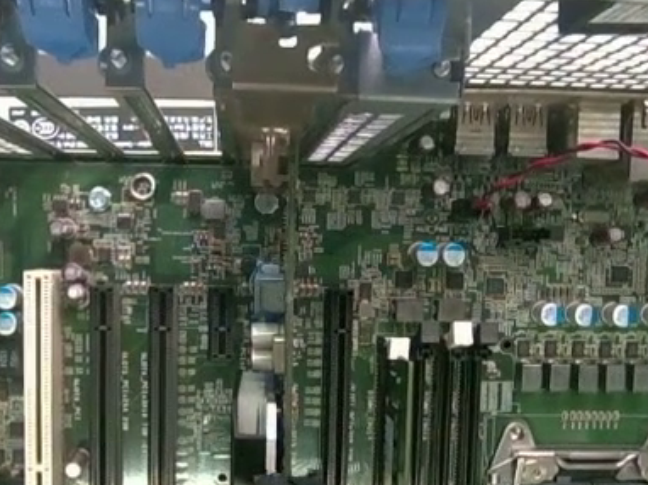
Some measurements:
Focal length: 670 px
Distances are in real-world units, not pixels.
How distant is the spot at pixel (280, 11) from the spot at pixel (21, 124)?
roughly 8.5cm
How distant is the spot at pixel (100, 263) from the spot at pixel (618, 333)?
roughly 18.9cm
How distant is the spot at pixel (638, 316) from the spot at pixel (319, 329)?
roughly 11.7cm
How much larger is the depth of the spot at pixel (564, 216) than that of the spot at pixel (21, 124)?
roughly 8.2cm
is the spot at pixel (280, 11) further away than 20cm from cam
no
